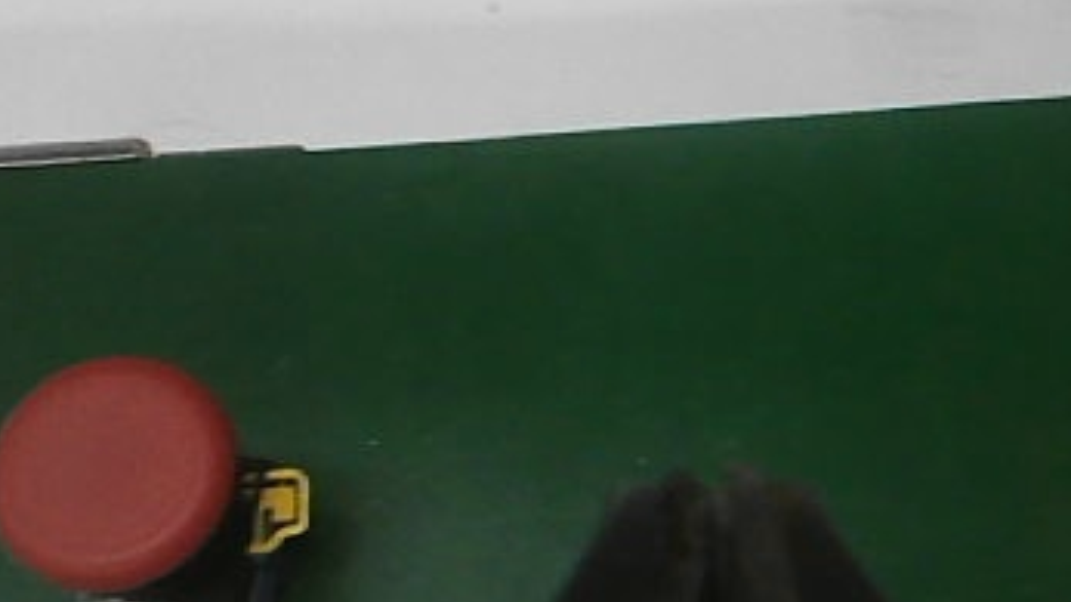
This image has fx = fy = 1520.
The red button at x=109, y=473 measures 4.1 centimeters across.
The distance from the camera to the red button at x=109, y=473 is 26.6 centimeters.
